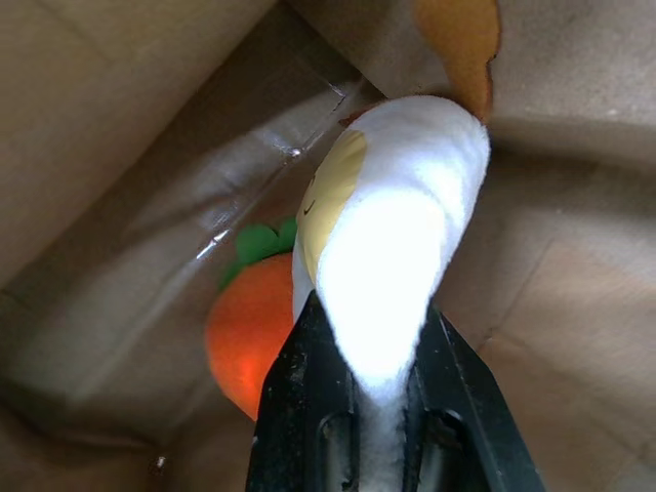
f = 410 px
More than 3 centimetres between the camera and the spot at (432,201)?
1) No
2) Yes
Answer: 2)
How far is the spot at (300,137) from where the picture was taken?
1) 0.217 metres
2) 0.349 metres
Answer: 1)
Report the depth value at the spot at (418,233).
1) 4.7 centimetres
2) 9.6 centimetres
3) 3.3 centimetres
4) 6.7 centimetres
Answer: 4)
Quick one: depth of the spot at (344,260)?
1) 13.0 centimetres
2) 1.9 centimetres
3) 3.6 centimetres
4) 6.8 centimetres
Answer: 4)
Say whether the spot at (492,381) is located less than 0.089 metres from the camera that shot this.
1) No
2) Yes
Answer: 2)
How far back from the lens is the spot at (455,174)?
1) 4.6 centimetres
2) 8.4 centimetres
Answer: 2)
